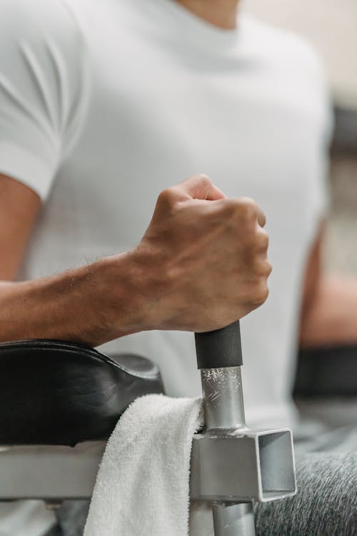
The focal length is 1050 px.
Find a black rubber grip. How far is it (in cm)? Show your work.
Pixel: (219, 347)
Opposite edges: (197, 358), (240, 338)
Span in the image = √((240 − 197)² + (358 − 338)²) = 47 px
True span ≈ 3.4 cm
Depth = focal length × true span ÷ span in the image = 1050 × 3.4 ÷ 47 = 76.0 cm
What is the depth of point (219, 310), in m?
0.744
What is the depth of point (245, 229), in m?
0.730
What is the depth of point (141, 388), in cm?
81.6
